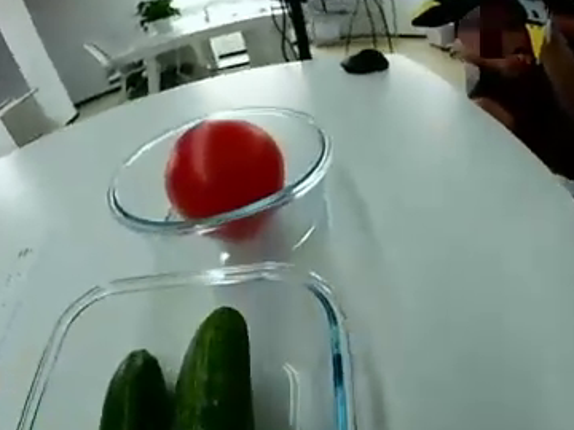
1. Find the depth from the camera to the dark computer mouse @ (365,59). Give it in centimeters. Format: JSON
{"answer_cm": 54.4}
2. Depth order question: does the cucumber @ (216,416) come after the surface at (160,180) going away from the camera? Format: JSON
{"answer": false}
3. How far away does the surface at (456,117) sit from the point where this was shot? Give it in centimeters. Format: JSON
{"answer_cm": 39.1}
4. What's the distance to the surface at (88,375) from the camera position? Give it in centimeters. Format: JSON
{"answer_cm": 17.5}
